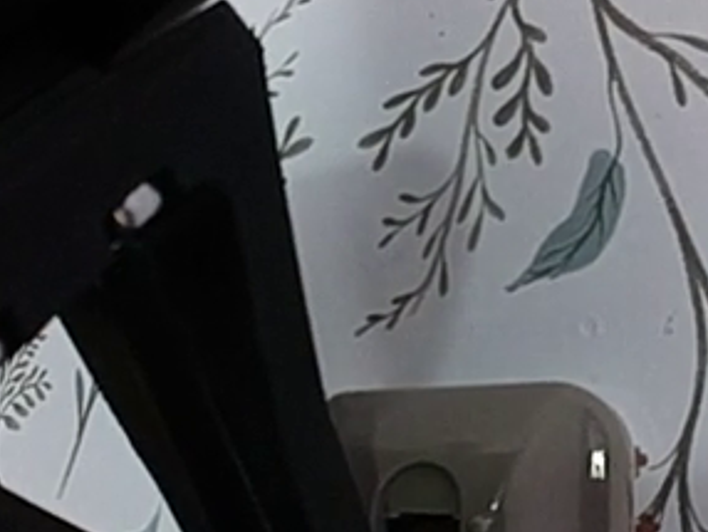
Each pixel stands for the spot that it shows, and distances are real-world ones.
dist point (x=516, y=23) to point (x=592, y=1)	0.6 inches
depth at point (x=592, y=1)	5.5 inches
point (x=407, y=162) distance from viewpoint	5.9 inches
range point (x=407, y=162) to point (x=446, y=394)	2.0 inches
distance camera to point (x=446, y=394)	4.4 inches
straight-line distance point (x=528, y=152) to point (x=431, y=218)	0.8 inches
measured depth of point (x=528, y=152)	5.4 inches
